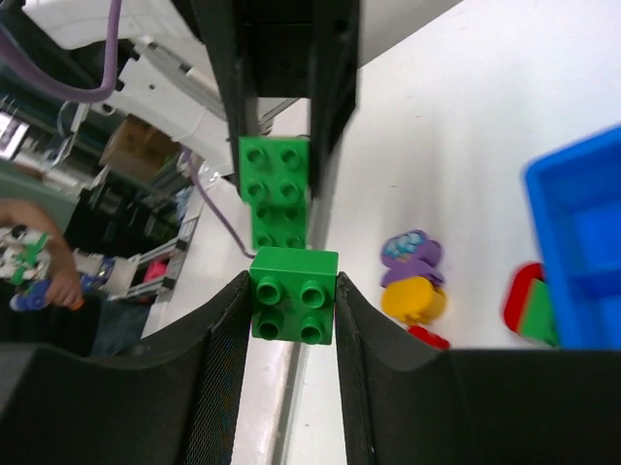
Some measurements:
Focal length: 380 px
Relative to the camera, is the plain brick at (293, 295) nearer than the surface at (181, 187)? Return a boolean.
True
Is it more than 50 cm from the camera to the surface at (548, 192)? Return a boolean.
False
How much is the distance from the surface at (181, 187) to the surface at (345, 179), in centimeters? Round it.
About 329 cm.
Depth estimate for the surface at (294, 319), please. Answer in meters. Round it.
About 0.14 m.
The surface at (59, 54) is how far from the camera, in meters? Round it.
About 0.40 m.
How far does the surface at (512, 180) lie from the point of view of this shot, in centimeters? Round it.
About 40 cm.
